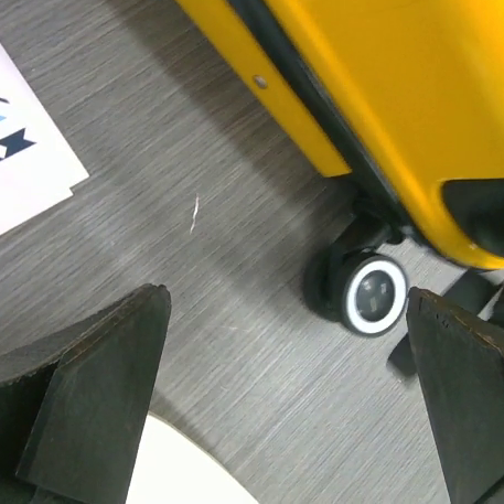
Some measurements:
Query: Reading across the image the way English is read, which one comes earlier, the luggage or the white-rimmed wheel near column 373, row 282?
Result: The white-rimmed wheel.
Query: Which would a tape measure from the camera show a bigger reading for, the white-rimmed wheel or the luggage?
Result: The white-rimmed wheel.
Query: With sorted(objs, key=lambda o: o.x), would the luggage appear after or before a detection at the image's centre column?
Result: After.
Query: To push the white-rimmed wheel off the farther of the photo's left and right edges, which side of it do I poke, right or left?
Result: Right.
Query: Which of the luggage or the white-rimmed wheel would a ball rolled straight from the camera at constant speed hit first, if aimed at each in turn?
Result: The luggage.
